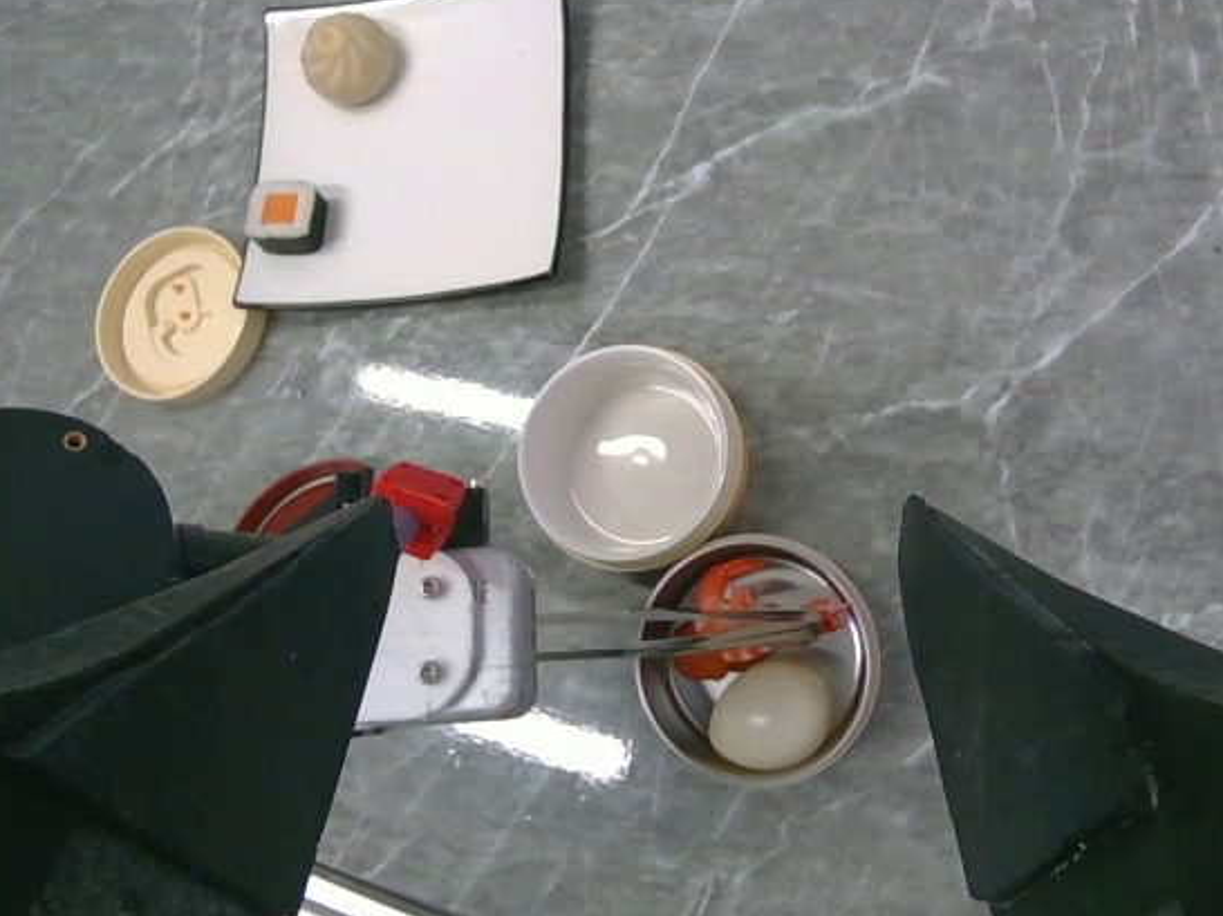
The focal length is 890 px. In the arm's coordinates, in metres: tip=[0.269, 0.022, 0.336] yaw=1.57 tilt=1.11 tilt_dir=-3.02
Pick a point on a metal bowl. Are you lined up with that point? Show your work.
Metal bowl: pixel (679, 706)
Where the gripper would land if it went straight down: (811, 579)
Error right in the image ~ -0.068 m
Error up in the image ~ -0.062 m
Image right, in the arm's axes = (cos(yaw), sin(yaw)) = (cos(1.57), sin(1.57)) = (0.001, 1.000)
Image up, in the arm's axes = (-sin(yaw), cos(yaw)) = (-1.000, 0.001)
Move = error right * image right + error up * image up = -0.068 * (0.001, 1.000) + (-0.062) * (-1.000, 0.001) = (0.062, -0.068) m
New position = tip + move = (0.269, 0.022) + (0.062, -0.068) = (0.331, -0.046) m
Distance to move = sqrt(0.062**2 + (-0.068)**2) = 0.092 m
Lined up (within 0.02 m)? 0.092 >= 0.02, so no
